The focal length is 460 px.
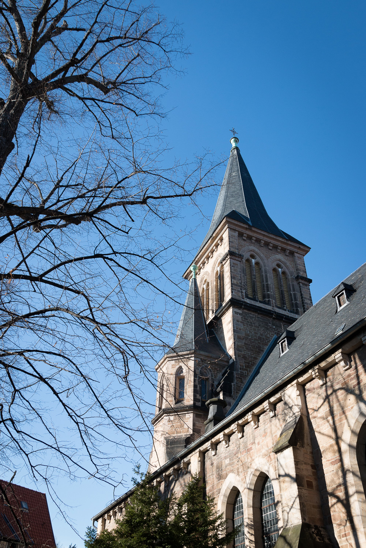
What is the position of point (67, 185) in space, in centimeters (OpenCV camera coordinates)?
(-130, -100, 520)

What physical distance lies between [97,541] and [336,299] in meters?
8.66

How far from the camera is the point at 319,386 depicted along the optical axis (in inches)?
363

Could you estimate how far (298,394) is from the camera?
955cm

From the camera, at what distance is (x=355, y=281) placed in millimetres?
13414

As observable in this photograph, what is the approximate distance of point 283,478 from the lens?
871 cm

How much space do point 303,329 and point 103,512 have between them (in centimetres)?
1113

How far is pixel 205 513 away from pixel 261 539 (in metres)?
1.43

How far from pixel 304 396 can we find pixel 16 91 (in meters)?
7.68

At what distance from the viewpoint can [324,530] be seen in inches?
315

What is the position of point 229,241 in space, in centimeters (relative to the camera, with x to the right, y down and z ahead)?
(237, -164, 2348)

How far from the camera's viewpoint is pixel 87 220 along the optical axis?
511cm

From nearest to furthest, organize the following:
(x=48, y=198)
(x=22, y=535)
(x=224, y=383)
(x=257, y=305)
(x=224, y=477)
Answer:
(x=22, y=535)
(x=48, y=198)
(x=224, y=477)
(x=224, y=383)
(x=257, y=305)

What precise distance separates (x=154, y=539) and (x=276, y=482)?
2.66 m

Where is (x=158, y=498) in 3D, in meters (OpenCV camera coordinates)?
(-0.54, 4.92, 10.13)

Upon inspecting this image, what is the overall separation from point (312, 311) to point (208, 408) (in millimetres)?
5344

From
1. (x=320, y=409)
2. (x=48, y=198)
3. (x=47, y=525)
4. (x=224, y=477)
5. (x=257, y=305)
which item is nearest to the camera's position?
(x=48, y=198)

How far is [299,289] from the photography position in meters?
24.0

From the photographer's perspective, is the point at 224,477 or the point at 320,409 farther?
the point at 224,477

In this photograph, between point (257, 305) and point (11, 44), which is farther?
point (257, 305)

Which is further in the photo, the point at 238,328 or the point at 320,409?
the point at 238,328

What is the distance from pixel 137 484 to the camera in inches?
395

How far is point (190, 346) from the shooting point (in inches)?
763
